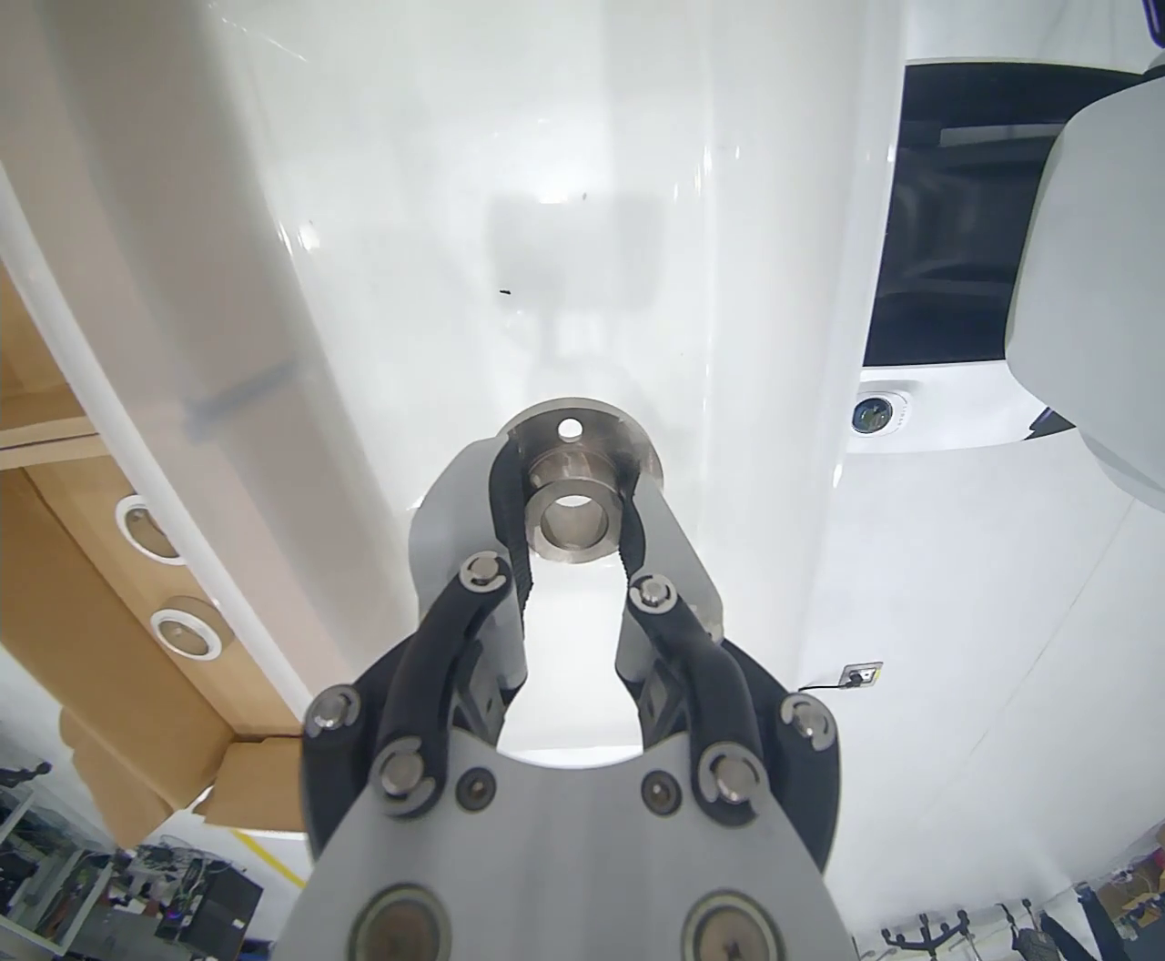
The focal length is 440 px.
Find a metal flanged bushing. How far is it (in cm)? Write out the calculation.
Pixel: (580, 449)
Endpoints: (531, 490), (658, 461)
Size in pixels = √((658 − 531)² + (490 − 461)²) = 130 px
Actual size ≈ 3.9 cm
Depth = focal length × actual size ÷ size in pixels = 440 × 3.9 ÷ 130 = 13.2 cm
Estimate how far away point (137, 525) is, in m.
0.239
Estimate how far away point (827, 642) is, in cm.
34.2
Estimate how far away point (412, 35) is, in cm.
13.7
